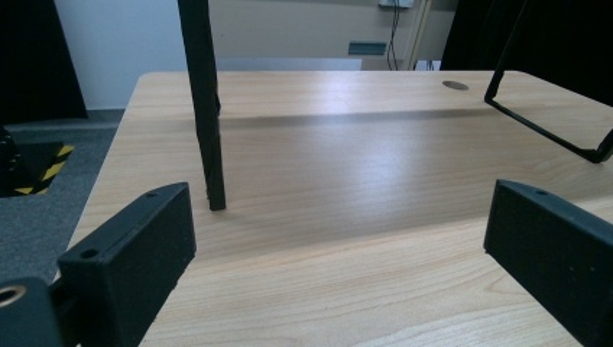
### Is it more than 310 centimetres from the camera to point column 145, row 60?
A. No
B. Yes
A.

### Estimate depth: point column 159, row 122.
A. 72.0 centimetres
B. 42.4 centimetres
B.

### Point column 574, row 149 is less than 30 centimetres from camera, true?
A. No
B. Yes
A.

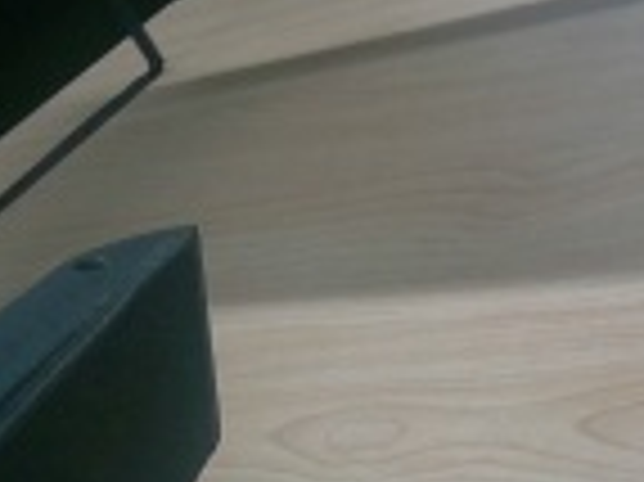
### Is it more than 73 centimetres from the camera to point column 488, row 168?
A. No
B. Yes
A.

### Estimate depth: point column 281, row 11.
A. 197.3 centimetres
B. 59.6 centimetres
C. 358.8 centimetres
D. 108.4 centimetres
B.

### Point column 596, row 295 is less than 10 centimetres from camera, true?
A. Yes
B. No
B.

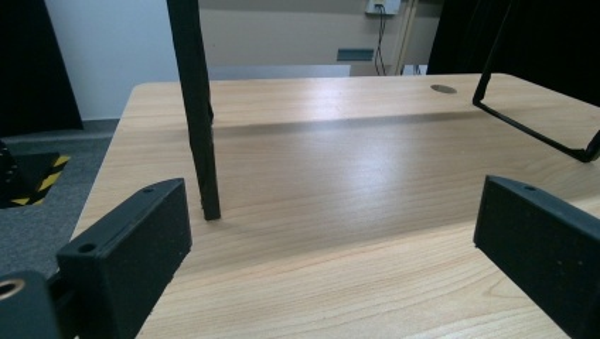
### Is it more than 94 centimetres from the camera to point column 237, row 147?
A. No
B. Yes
A.

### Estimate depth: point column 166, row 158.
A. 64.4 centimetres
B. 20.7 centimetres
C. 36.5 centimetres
C.

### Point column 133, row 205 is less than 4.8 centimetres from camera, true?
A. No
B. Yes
A.

